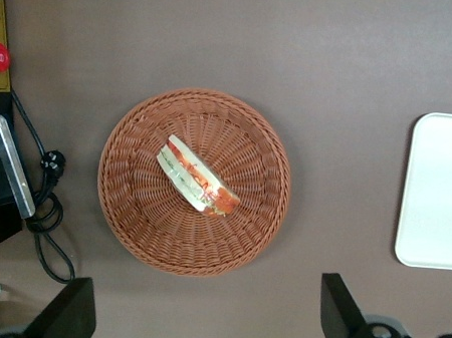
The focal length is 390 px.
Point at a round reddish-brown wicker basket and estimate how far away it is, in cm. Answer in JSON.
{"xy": [136, 216], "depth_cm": 62.9}
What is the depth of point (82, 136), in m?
0.634
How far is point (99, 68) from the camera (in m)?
0.618
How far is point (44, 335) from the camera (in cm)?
11.0
